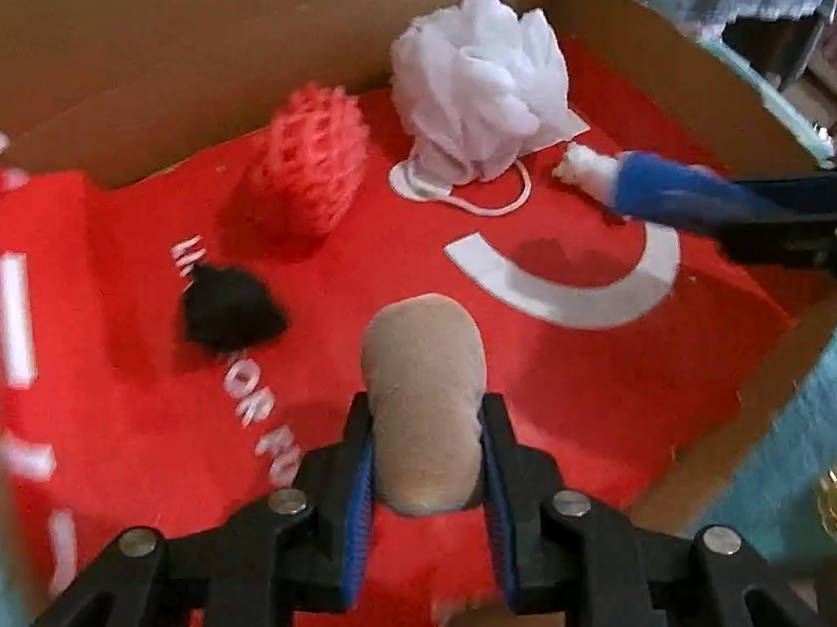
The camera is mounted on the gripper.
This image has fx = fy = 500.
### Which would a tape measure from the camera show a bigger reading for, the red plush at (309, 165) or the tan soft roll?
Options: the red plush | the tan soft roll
the red plush

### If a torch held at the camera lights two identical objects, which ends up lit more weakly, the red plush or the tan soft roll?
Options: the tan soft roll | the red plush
the red plush

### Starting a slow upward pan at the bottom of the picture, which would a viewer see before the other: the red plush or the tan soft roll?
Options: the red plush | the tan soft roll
the tan soft roll

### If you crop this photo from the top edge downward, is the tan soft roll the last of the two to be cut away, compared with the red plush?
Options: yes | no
yes

